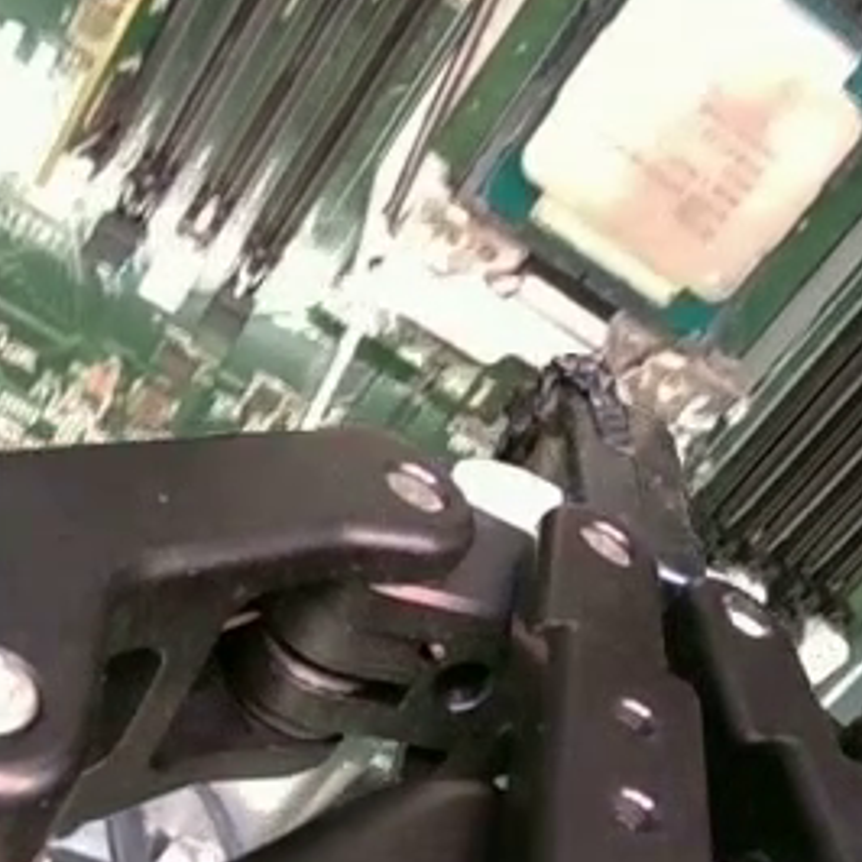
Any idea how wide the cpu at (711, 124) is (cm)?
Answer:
approx. 4.4 cm
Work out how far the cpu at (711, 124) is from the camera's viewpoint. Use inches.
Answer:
approx. 7.9 in
